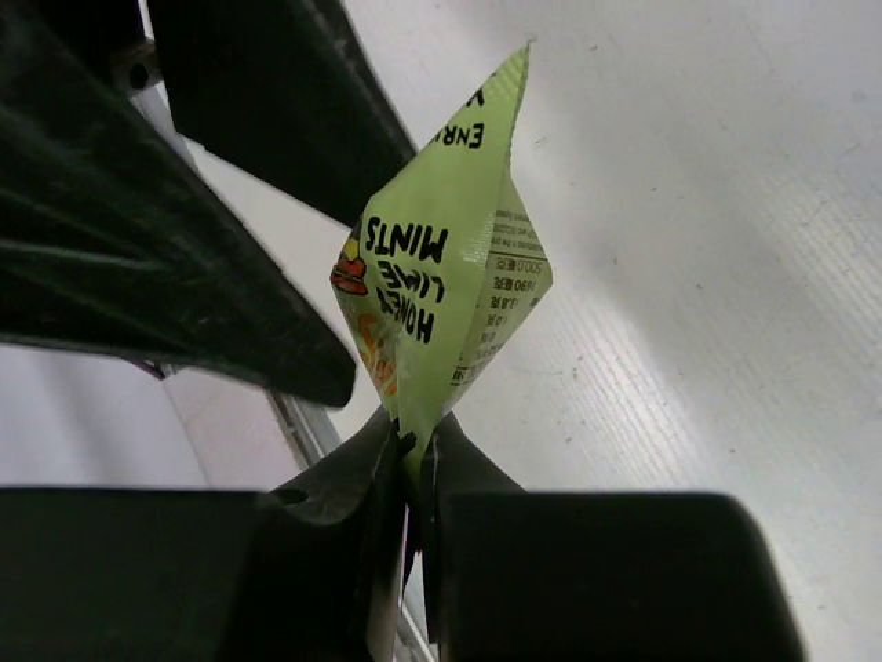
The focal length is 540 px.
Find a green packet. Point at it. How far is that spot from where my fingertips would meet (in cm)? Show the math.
Where the fingertips would meet: pixel (418, 399), depth ≈ 14.9 cm
Green packet: pixel (443, 269), depth ≈ 9.1 cm
Ahead = object depth - fingertip depth = 9.1 - 14.9 = -5.8 cm
Right of the fingertips ≈ 0.7 cm
Down from the fingertips ≈ -2.8 cm
Total distance = √(ahead² + right² + down²) = √((-5.8)² + 0.7² + (-2.8)²) = 6.5 cm
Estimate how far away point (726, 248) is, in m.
0.22
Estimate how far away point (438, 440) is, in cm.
10.1
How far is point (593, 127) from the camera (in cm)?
24.3
